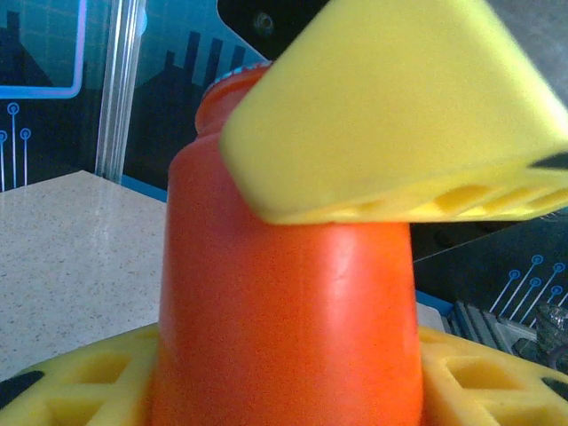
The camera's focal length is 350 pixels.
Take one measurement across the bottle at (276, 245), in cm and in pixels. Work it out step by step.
Actual size ≈ 4.4 cm
Edge pixels: (165, 245), (410, 245)
Size in the image = 410 − 165 = 245 px
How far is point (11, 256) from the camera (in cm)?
40.1
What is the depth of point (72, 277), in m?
0.401
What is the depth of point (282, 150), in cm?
4.1
